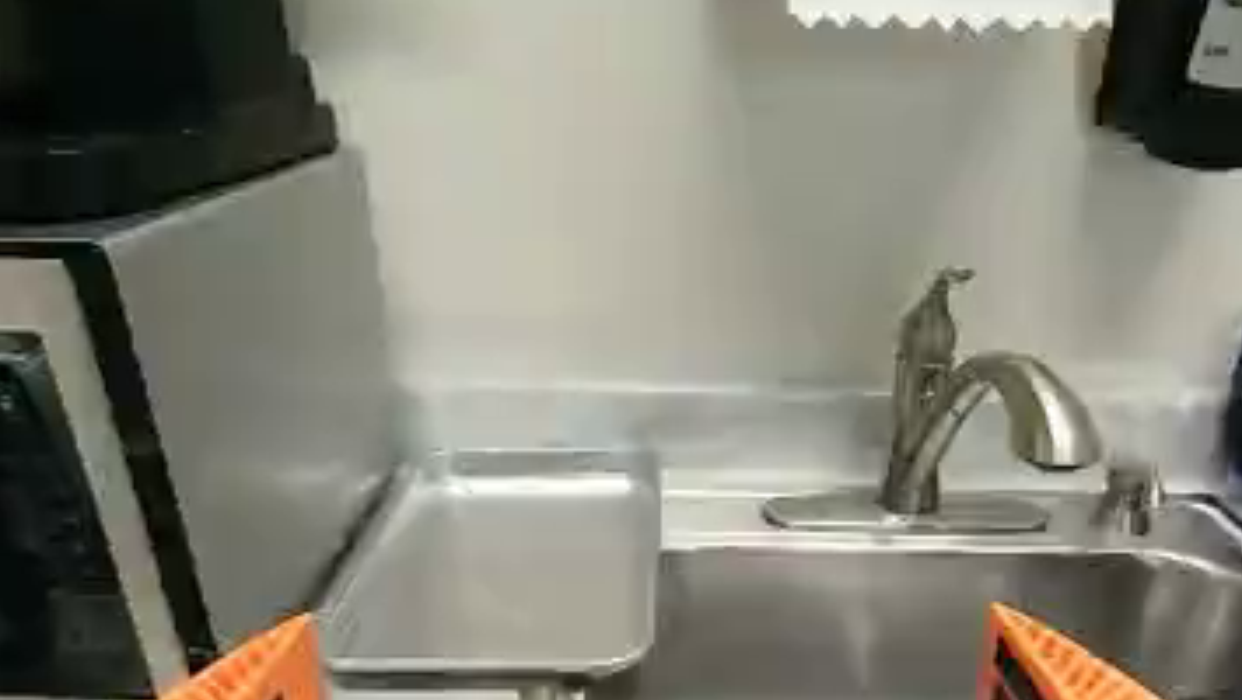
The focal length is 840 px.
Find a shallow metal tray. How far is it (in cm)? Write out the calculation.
Position in the image: (509, 561)
Endpoints: (351, 565), (655, 565)
Apparent size = 655 - 351 = 304 px
Physical size ≈ 25.7 cm
Distance = focal length × physical size / apparent size = 840 × 25.7 / 304 = 71.0 cm
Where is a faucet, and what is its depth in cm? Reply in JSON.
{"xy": [935, 390], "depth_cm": 69.0}
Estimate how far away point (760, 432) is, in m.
0.826
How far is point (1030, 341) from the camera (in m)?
0.804
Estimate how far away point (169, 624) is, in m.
0.452
